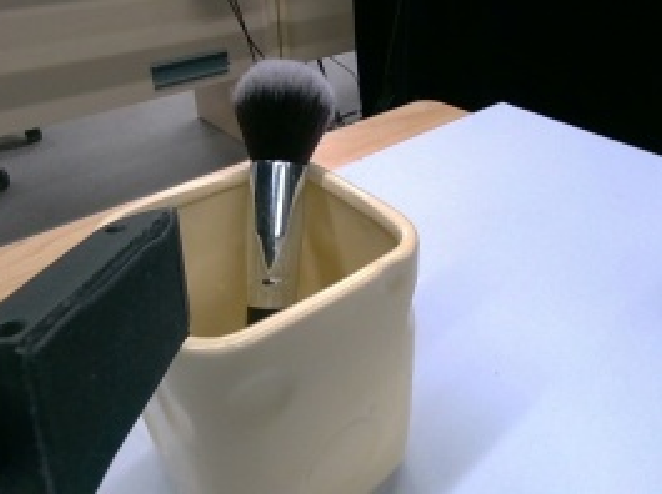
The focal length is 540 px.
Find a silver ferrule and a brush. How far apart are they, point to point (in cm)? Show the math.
Silver ferrule: pixel (278, 175), depth ≈ 18.5 cm
Brush: pixel (281, 93), depth ≈ 18.1 cm
Difference in the image plane ≈ 2.7 cm
Depth difference = 18.5 − 18.1 = 0.4 cm
Total distance = √(difference in the image plane² + depth difference²) = √(2.7² + 0.4²) = 2.7 cm
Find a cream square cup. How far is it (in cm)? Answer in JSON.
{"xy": [278, 412], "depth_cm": 14.2}
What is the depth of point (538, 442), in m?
0.226
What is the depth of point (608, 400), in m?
0.244
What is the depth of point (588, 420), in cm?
23.6
